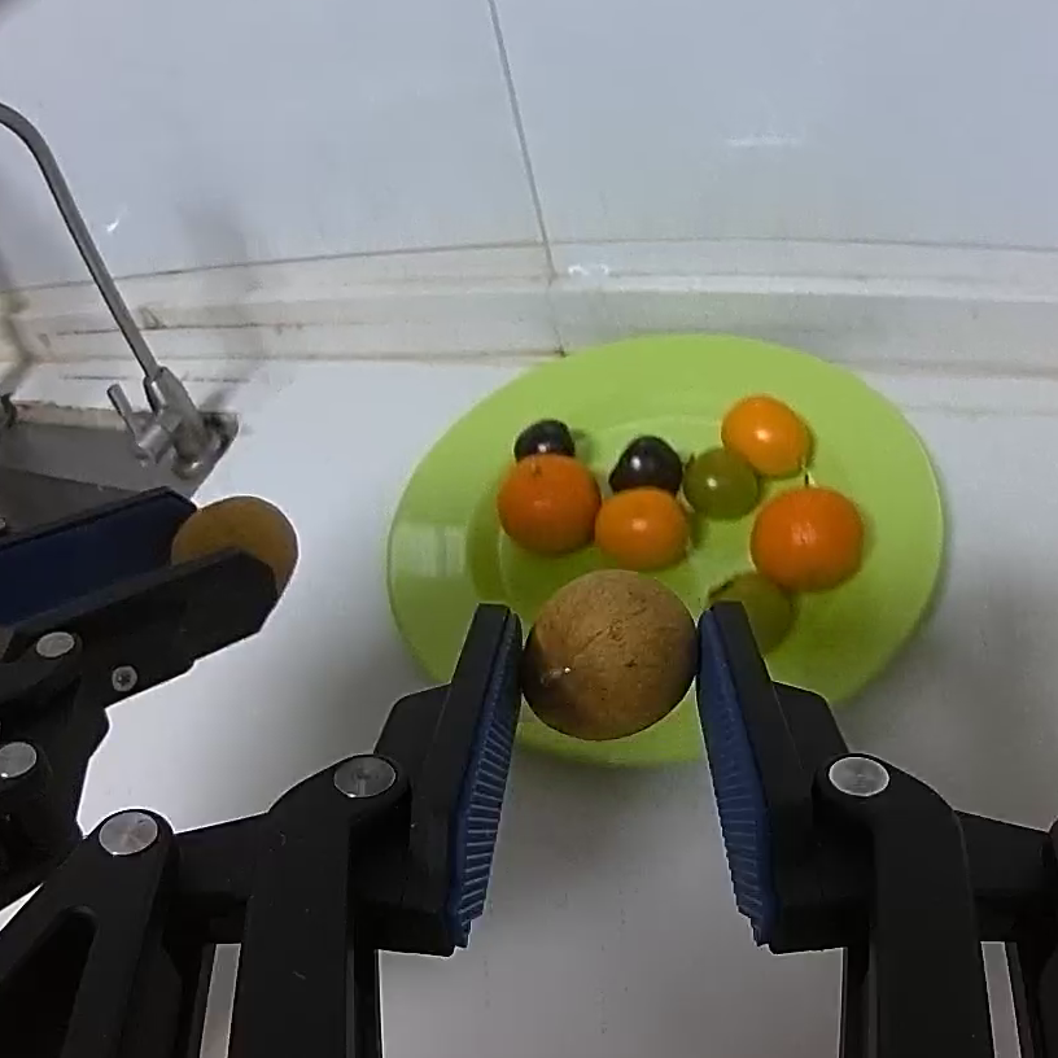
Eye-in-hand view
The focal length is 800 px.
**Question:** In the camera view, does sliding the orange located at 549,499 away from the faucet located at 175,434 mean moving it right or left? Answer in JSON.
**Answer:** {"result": "right"}

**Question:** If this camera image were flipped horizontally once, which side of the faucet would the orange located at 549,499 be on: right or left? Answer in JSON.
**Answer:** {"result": "left"}

